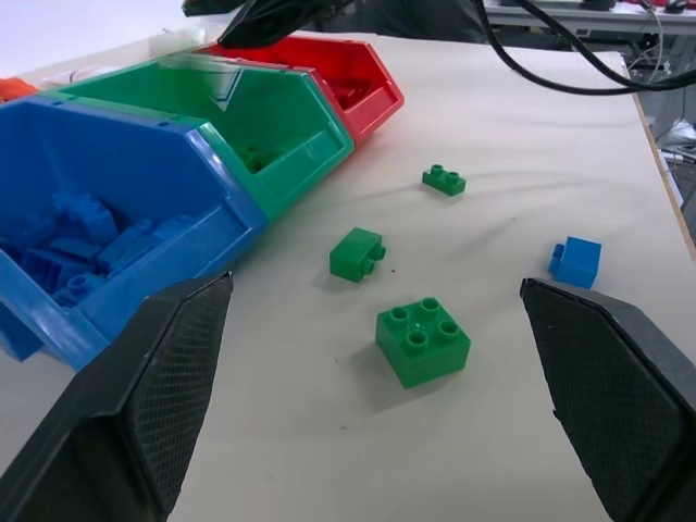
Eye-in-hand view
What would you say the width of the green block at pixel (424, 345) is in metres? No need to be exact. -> 0.04 m
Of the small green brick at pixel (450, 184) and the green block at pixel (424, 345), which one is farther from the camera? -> the small green brick
